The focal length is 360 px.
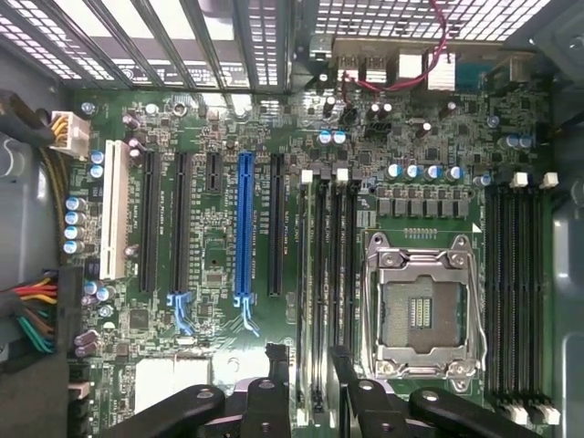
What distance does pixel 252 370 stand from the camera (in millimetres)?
232

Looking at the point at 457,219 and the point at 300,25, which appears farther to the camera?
the point at 457,219

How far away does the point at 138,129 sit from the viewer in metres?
0.236

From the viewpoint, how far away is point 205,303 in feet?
0.764

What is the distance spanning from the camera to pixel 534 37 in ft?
0.655

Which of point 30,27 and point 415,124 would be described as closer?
point 30,27

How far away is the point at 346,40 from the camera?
20.8 centimetres

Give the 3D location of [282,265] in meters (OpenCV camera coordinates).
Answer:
(-0.006, 0.028, 0.233)

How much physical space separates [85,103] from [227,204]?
0.115 metres

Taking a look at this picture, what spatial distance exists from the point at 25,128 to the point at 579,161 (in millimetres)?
317

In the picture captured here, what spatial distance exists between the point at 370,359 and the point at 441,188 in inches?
4.84

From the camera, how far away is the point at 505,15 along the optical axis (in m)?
0.184

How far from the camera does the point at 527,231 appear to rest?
23.9 centimetres

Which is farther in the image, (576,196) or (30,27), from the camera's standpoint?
(576,196)

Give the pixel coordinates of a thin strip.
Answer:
(313,274)

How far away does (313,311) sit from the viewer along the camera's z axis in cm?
23.3

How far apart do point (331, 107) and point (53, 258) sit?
20.2 centimetres

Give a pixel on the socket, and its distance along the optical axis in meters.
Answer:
[418,309], 0.234 meters

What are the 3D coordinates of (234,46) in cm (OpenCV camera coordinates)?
(-2.9, -9.1, 18.4)
